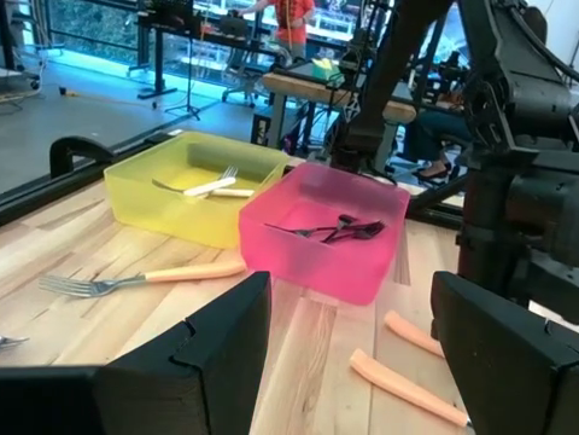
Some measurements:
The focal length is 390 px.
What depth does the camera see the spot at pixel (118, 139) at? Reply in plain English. The z-distance from the camera to the spot at pixel (118, 139) is 3.039m.
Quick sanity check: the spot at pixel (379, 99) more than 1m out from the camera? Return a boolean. False
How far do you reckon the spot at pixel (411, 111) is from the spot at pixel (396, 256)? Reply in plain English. The segment joining the spot at pixel (411, 111) and the spot at pixel (396, 256) has a length of 1.492m.
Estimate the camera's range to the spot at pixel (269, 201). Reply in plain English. In this image, the depth of the spot at pixel (269, 201) is roughly 0.540m.
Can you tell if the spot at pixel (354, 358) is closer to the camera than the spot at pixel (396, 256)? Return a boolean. True
